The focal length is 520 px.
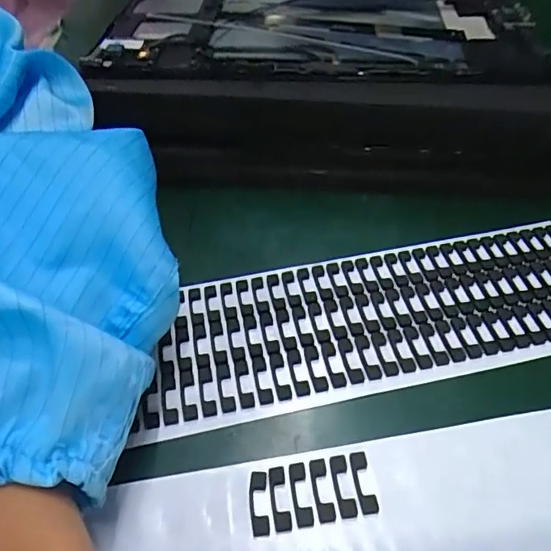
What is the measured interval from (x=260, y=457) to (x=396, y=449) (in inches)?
1.85

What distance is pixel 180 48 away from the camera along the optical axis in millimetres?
276

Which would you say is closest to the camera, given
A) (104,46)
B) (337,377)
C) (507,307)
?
(337,377)

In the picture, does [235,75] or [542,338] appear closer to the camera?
[542,338]

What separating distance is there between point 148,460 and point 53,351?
2.43 inches

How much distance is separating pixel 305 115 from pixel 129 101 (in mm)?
88

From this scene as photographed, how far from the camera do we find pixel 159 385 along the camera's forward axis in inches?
7.79

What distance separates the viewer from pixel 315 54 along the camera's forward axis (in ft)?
0.893

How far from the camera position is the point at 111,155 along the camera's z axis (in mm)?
180

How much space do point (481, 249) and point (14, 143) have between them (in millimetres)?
201

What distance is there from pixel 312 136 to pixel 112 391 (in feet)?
0.544

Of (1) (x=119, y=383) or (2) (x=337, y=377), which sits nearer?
(1) (x=119, y=383)

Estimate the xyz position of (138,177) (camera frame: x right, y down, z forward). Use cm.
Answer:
(-4.7, -3.4, 17.9)

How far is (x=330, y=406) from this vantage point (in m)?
0.193

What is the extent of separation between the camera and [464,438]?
0.182 meters

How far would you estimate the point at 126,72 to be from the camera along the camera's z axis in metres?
0.261

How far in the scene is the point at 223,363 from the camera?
0.205 metres

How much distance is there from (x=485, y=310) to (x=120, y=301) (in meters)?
0.147

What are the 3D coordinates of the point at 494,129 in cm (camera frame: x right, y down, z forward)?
(10.5, -7.0, 24.6)

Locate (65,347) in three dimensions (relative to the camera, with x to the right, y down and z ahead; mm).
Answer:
(-56, 19, 140)

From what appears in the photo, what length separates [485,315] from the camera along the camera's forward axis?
216mm

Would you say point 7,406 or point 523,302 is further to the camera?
point 523,302

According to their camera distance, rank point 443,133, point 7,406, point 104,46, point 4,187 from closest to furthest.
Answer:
point 7,406, point 4,187, point 443,133, point 104,46
